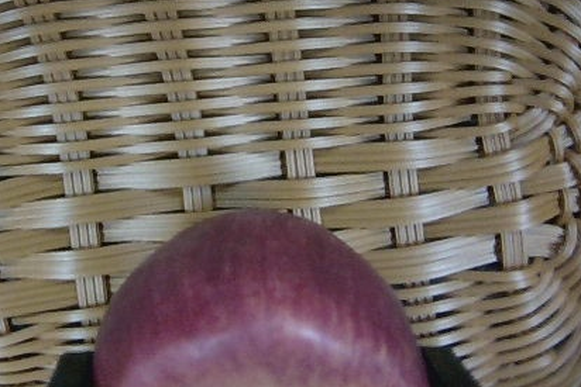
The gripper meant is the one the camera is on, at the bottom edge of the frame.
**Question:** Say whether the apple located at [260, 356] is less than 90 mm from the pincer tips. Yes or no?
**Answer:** yes

